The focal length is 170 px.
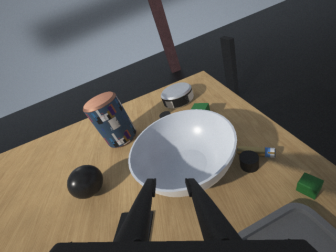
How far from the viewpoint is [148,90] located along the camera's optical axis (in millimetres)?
2653

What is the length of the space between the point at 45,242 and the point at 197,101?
39.8 centimetres

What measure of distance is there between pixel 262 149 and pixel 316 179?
0.070 m

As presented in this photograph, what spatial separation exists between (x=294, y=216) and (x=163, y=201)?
0.159 m

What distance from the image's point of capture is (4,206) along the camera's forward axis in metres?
0.359

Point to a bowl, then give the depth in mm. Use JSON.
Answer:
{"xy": [184, 151], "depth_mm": 309}

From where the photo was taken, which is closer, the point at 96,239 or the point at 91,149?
the point at 96,239

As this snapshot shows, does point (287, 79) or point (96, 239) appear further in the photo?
point (287, 79)

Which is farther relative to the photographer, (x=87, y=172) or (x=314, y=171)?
(x=87, y=172)

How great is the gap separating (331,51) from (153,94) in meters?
2.332

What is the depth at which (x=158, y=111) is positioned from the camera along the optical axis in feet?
1.502

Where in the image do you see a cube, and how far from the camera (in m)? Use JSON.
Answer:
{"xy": [309, 185], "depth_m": 0.187}

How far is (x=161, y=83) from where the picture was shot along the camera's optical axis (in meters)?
2.705

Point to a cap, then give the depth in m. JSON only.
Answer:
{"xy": [248, 161], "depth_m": 0.233}

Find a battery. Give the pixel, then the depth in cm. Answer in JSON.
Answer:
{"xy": [258, 150], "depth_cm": 24.8}

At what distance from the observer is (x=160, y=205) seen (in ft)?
0.806

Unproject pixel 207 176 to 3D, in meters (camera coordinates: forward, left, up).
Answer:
(0.251, -0.059, -0.075)

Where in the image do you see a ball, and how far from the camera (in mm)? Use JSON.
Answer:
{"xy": [84, 182], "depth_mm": 270}

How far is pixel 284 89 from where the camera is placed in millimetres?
1595

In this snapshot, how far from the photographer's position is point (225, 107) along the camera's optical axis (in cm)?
37.6

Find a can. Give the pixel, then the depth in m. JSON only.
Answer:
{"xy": [110, 119], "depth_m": 0.343}

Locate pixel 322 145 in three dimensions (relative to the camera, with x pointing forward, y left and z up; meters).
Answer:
(1.060, -0.963, -0.120)

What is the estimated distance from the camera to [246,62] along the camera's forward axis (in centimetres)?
231.7
